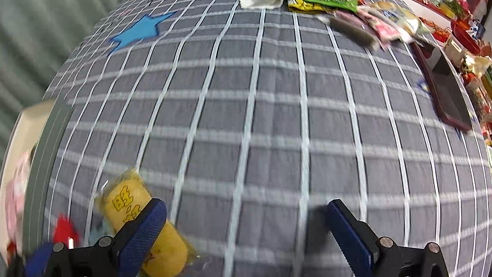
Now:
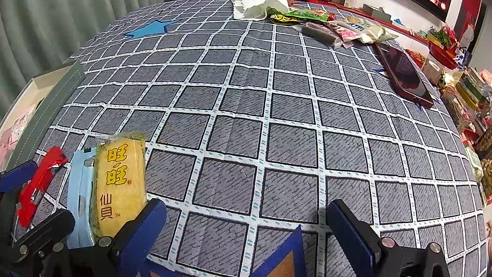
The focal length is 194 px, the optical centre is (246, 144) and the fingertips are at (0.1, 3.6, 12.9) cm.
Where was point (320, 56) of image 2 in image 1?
[359, 69]
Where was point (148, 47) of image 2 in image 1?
[138, 64]
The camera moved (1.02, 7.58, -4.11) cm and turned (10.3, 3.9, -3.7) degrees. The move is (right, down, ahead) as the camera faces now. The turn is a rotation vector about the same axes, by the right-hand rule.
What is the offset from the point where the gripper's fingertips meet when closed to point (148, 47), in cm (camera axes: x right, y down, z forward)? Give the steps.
Same point in image 1: (138, 64)
Lens distortion: too large to triangulate
Estimated depth: about 23.9 cm
Right of the camera: about -14.8 cm
Down from the camera: about -14.7 cm
Offset = (right, down, depth) - fingertips = (-14.8, -14.7, 23.9) - (0.1, 3.6, 12.9) = (-14.9, -18.3, 11.0) cm
Would closing now pinch that exact spot? no
